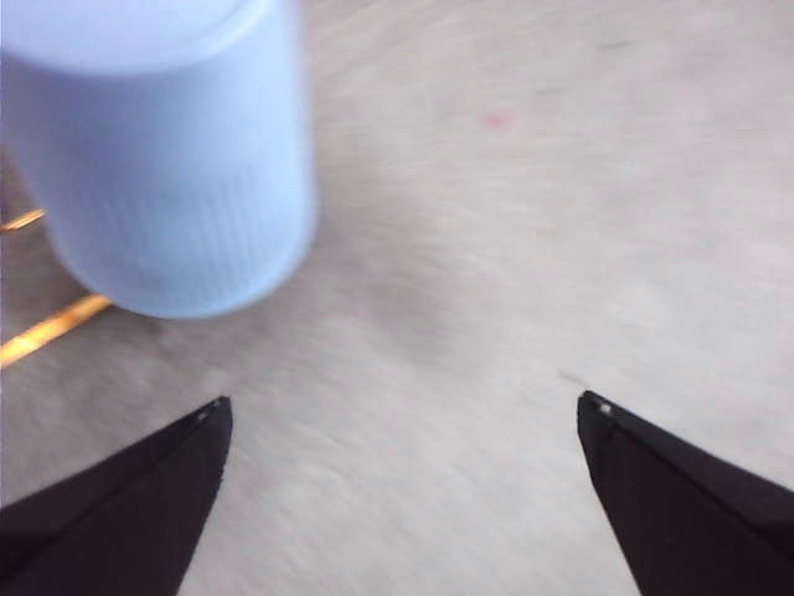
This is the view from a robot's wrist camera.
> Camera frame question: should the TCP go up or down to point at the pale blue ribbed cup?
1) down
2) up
2
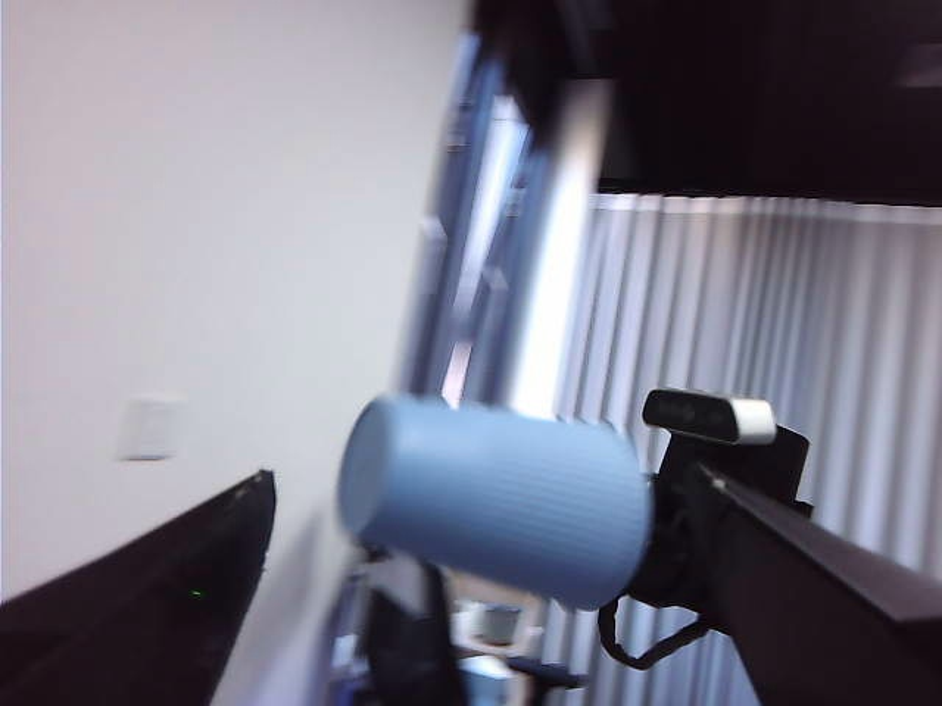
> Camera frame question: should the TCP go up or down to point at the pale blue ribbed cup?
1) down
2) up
1
